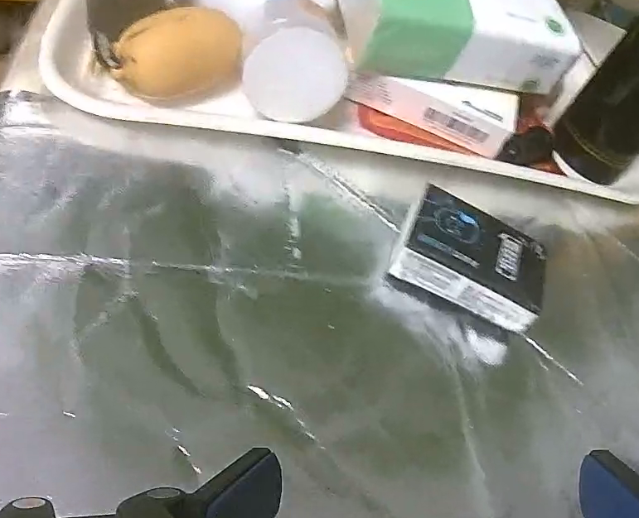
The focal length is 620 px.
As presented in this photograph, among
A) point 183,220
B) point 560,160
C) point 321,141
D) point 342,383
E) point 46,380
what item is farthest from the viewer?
point 560,160

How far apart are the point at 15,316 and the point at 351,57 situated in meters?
0.220

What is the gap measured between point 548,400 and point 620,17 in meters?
0.641

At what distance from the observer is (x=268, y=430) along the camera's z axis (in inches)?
9.05

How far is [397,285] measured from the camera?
293mm

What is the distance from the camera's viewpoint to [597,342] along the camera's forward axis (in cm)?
31.3

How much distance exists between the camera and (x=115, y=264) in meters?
0.256

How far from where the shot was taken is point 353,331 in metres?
0.270

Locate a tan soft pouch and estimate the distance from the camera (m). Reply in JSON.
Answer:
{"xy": [181, 54], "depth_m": 0.294}

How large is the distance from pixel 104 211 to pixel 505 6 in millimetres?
243

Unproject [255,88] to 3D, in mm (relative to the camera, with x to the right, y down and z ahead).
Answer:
(-33, -84, 298)

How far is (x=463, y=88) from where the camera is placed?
1.159 feet

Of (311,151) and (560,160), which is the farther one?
(560,160)

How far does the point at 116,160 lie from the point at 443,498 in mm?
217

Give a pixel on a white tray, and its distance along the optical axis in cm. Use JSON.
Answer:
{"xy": [60, 58], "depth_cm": 30.2}

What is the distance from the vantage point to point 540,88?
36.0cm

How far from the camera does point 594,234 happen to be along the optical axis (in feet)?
1.219

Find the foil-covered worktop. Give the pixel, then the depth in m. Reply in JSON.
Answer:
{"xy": [172, 364], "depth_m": 0.236}

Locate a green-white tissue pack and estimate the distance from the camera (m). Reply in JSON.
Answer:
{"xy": [454, 12], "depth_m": 0.309}

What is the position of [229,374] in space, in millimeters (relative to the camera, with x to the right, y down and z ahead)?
(-36, 45, 240)
